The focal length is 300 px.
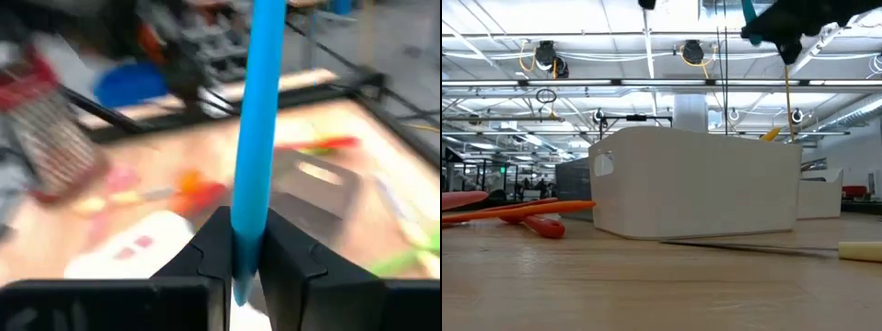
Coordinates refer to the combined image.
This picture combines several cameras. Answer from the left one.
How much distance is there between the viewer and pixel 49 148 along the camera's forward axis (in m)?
0.502

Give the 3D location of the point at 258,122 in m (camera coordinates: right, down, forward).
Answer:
(0.009, -0.010, 0.068)

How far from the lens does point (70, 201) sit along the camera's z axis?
1.756 feet

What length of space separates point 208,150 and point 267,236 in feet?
1.741

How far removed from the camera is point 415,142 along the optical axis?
516 millimetres

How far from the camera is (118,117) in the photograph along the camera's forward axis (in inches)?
25.87

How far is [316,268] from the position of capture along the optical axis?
6.2 cm

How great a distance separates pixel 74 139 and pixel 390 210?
536mm

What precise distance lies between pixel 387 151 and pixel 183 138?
15.73 inches

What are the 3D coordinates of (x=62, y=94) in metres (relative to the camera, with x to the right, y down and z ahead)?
(-0.282, -0.126, 0.522)

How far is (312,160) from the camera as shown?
43.0 centimetres

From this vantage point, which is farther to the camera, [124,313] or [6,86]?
[6,86]

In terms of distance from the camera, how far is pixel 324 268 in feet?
0.203

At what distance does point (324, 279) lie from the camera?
58 mm

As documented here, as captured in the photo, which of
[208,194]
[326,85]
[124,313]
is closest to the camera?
[124,313]

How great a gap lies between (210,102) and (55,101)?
0.326m

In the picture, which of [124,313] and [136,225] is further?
[136,225]
